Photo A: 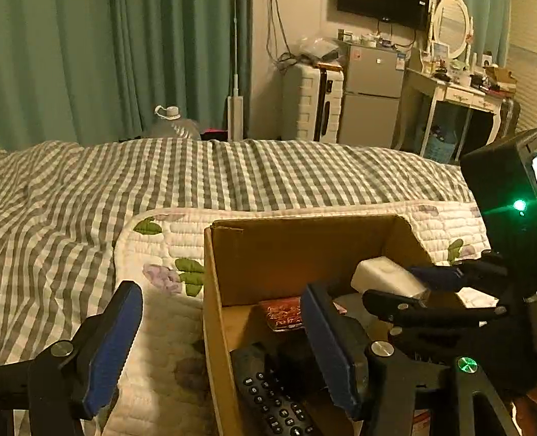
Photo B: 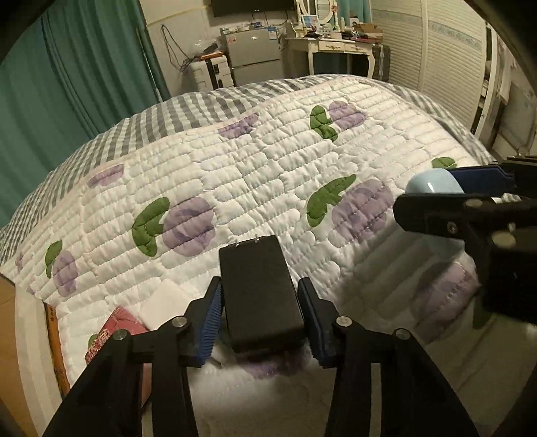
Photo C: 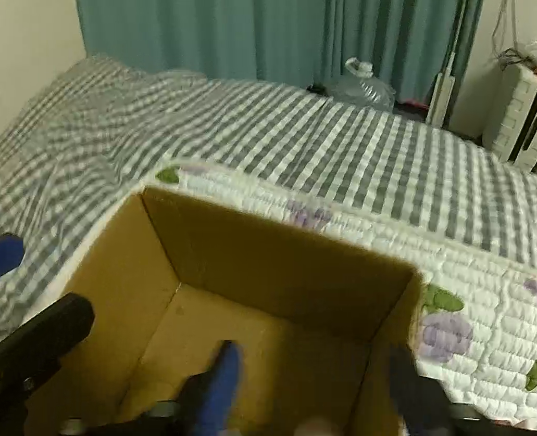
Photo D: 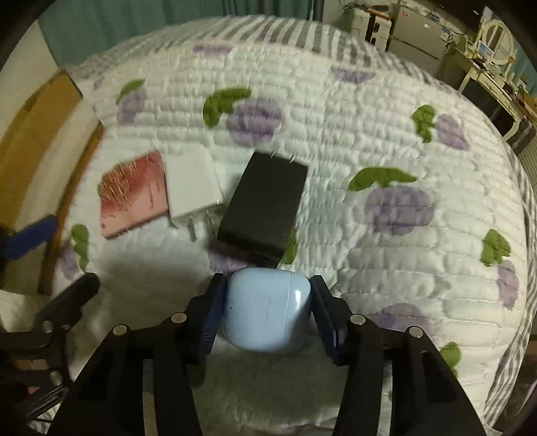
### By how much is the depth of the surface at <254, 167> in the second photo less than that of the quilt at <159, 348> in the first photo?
59 mm.

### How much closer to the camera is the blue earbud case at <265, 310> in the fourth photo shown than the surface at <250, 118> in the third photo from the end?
89 mm.

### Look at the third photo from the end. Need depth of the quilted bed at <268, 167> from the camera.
Approximately 174 mm.

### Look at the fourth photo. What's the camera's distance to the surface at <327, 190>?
Approximately 151 mm.

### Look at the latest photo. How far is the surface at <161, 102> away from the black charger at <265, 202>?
Approximately 157 mm.

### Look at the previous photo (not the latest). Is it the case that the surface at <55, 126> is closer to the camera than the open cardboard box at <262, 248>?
No.

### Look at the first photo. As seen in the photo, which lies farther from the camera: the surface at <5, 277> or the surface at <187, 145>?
The surface at <187, 145>.

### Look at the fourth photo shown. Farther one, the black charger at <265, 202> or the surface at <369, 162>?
The surface at <369, 162>.

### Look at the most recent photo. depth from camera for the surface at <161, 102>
Approximately 159 mm.

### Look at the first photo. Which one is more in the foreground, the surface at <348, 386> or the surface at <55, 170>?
The surface at <348, 386>.

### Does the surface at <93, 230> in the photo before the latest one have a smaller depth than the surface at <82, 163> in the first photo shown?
Yes.

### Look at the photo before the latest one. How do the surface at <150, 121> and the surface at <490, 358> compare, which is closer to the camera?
The surface at <490, 358>.

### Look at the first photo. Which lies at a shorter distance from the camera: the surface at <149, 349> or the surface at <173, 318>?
The surface at <149, 349>.

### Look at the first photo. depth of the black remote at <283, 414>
Approximately 212 mm.

